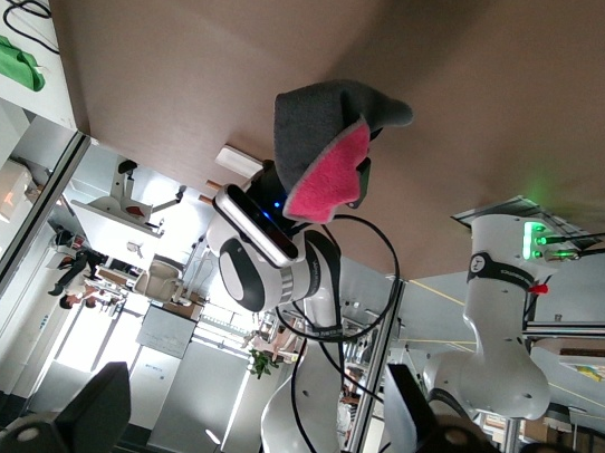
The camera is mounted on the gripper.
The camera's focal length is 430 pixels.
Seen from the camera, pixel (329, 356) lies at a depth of 28.9 inches.
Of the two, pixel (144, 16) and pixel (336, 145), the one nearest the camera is pixel (336, 145).
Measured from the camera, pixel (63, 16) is 29.9 inches away.
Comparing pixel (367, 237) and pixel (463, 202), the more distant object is pixel (367, 237).
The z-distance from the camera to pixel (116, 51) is 32.2 inches.
